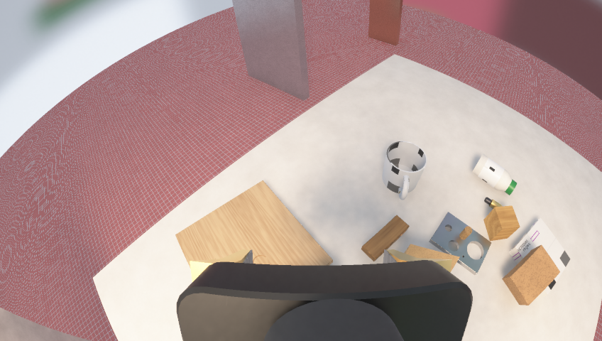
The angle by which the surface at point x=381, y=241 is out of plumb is 90°.
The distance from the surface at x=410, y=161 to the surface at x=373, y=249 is 19 cm.
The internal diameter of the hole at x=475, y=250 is 3 cm.
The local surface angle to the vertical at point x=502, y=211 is 90°.
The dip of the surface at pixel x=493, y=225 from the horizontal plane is 90°.
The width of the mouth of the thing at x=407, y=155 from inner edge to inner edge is 7 cm.
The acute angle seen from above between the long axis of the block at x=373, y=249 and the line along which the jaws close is 39°.
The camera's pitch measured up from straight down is 40°.
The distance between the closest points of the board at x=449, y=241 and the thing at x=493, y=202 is 7 cm.
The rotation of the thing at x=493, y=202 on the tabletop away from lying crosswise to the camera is 43°.
